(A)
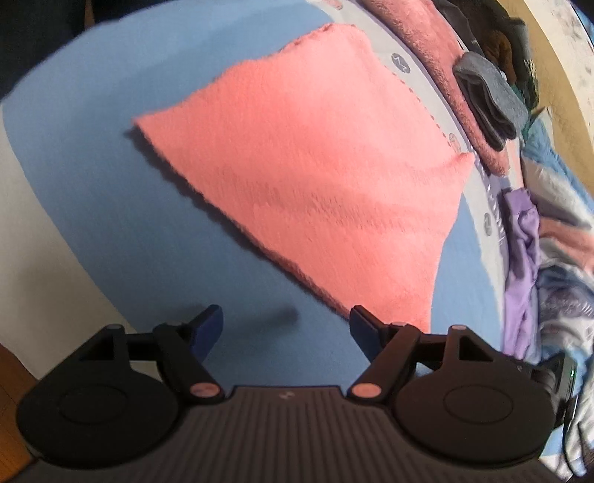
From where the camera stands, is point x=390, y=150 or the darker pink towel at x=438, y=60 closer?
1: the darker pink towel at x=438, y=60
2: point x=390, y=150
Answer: 2
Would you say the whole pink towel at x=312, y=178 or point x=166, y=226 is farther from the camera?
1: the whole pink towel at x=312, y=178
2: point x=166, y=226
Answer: 1
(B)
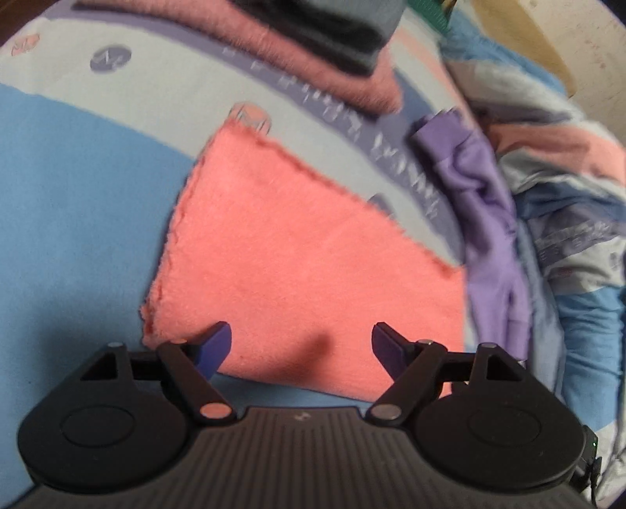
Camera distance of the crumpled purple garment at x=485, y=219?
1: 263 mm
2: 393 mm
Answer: 2
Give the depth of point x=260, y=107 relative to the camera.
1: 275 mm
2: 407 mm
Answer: 1
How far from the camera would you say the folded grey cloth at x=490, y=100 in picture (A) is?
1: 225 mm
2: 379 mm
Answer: 2
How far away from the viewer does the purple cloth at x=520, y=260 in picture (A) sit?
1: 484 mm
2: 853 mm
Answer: 1
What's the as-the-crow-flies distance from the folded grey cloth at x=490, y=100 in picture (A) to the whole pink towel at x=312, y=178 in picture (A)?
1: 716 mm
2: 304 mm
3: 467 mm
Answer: 3
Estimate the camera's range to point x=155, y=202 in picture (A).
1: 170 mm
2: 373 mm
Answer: 1
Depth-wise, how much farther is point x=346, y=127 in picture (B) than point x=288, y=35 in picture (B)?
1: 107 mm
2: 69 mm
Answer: 2
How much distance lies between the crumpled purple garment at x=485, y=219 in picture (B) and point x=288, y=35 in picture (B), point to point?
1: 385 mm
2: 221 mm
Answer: 1
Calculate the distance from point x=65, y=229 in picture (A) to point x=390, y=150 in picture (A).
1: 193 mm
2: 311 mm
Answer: 2
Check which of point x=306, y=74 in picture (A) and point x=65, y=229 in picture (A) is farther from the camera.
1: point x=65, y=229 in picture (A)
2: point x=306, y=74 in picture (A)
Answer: 2
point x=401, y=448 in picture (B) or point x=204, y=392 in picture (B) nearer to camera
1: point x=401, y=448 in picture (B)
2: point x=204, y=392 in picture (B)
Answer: 1
